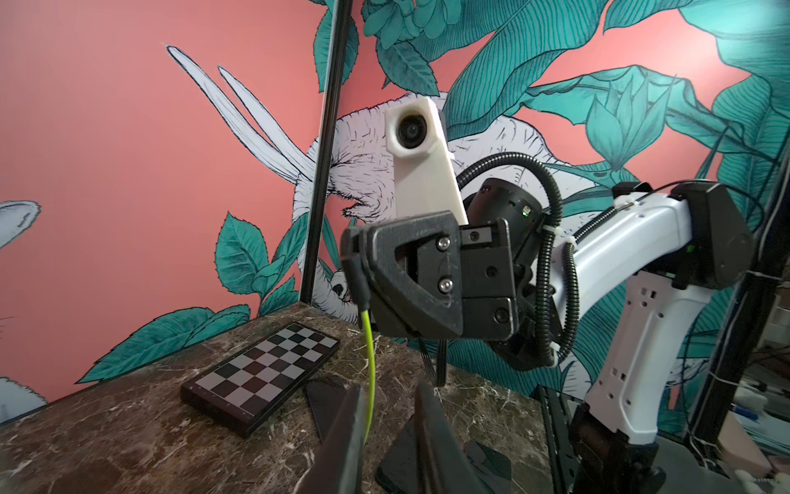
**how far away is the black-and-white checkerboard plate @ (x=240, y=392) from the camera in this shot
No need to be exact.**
46 cm

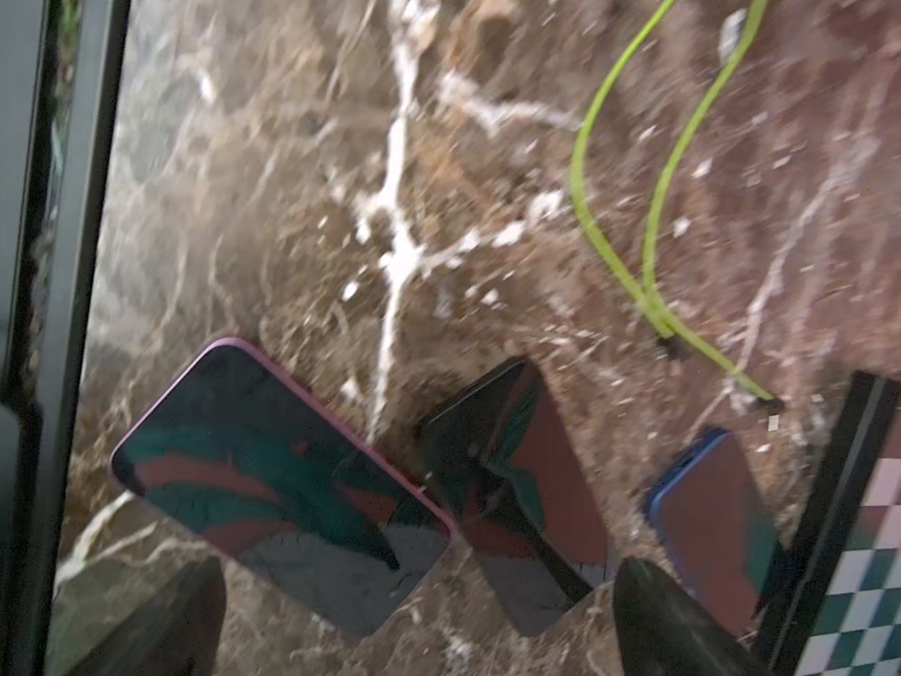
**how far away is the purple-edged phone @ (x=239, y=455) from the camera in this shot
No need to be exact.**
20 cm

